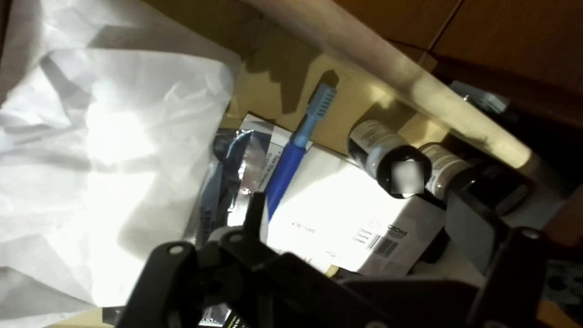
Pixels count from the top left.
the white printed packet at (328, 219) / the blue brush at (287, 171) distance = 6.1 cm
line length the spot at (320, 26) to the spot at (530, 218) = 21.6 cm
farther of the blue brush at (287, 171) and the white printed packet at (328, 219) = the white printed packet
